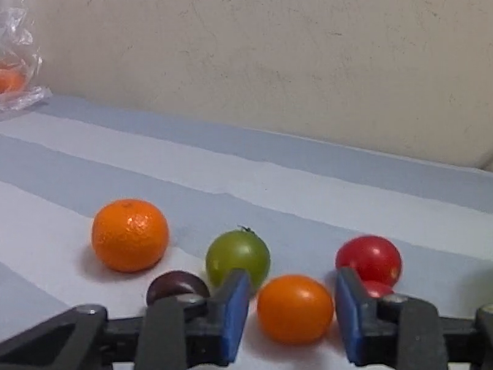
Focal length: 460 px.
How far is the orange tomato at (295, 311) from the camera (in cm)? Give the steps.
Real span ~ 2.9 cm
Edges: (295, 273), (295, 346)
Apparent span = 346 - 273 = 73 px
Distance from the camera = focal length * real span / apparent span = 460 * 2.9 / 73 = 18.3 cm
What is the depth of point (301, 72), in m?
0.369
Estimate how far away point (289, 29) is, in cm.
35.7
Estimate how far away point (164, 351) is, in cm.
7.4
